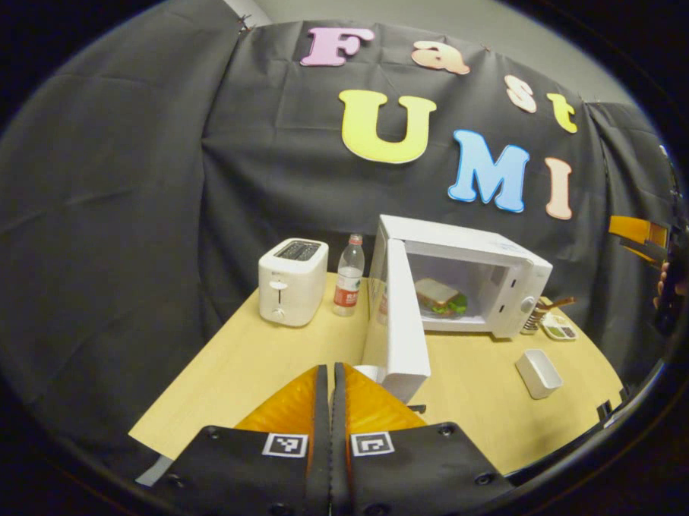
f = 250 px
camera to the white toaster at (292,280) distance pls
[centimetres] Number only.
50.9
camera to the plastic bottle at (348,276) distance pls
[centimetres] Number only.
60.3
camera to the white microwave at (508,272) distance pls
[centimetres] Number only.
51.2
